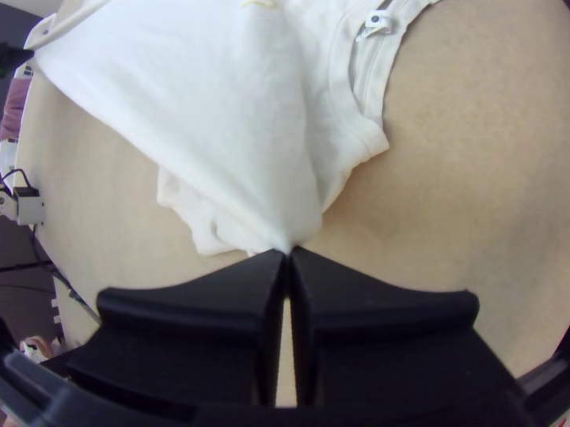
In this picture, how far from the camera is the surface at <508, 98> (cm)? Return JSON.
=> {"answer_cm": 13.6}
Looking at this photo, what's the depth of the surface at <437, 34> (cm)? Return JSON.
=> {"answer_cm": 14.8}
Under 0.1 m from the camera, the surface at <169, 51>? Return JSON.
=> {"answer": false}
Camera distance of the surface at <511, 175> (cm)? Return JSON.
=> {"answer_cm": 14.4}
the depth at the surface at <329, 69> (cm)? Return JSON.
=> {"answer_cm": 17.4}
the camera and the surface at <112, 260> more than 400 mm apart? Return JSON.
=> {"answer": false}
